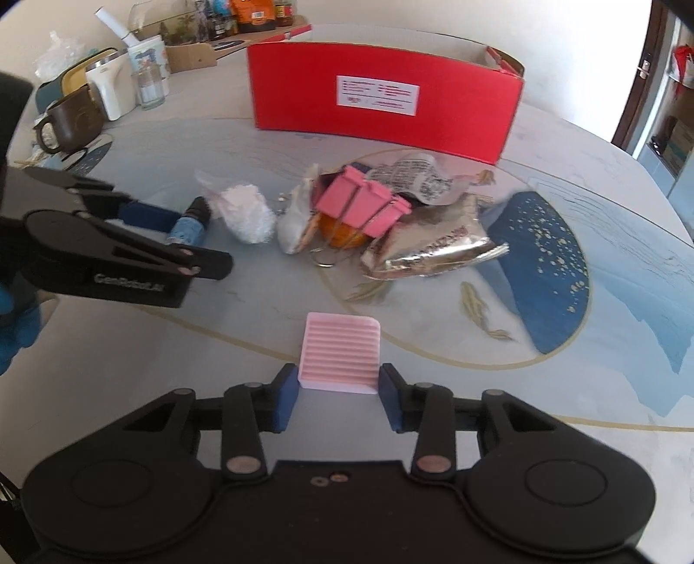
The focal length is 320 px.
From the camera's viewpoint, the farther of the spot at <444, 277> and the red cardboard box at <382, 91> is the red cardboard box at <382, 91>.
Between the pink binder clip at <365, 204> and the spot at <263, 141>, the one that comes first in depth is the pink binder clip at <365, 204>.
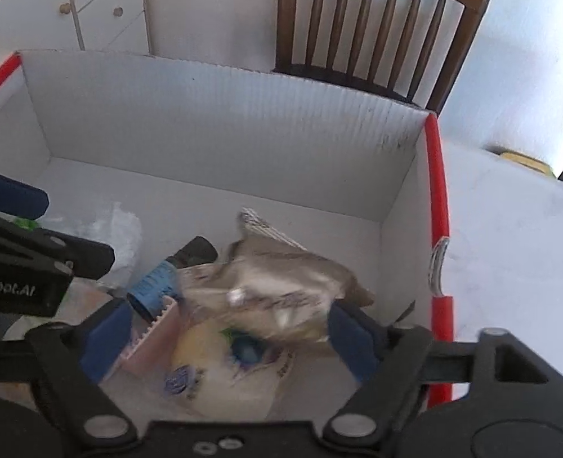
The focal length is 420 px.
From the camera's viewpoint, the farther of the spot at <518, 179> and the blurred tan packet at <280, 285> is the spot at <518, 179>.
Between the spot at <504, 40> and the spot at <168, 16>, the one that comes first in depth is the spot at <504, 40>.
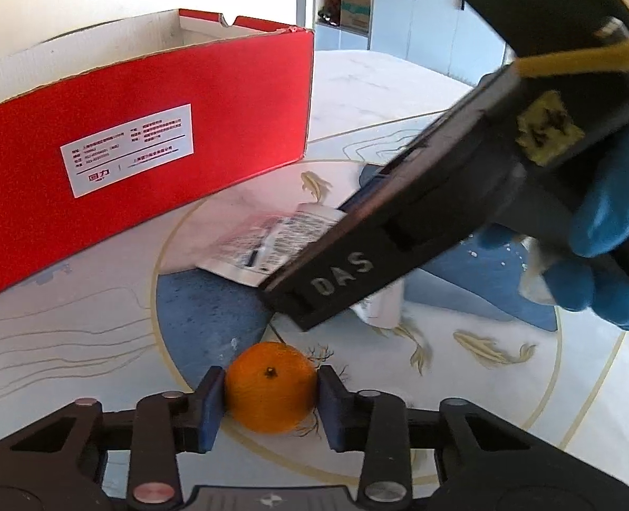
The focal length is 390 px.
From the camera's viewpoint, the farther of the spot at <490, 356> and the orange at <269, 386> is the spot at <490, 356>.
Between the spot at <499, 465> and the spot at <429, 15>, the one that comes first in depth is the spot at <499, 465>.
